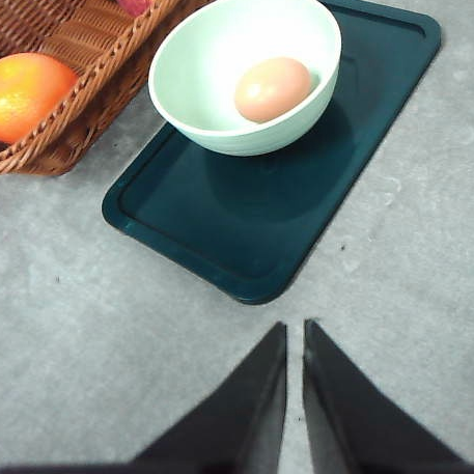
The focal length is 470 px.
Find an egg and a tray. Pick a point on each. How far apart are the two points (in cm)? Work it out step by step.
Egg: pixel (275, 85), depth: about 32.1 cm
Tray: pixel (240, 220), depth: about 32.5 cm
Offset in the image plane: about 9.5 cm
Depth offset = 32.5 - 32.1 = 0.4 cm
Total distance = sqrt(offset in the image plane^2 + depth offset^2) = sqrt(9.5^2 + 0.4^2) = 9.5 cm
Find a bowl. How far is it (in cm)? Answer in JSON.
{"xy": [251, 27], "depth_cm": 34.9}
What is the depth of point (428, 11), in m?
0.388
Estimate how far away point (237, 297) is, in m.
0.293
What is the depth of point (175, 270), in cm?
32.1
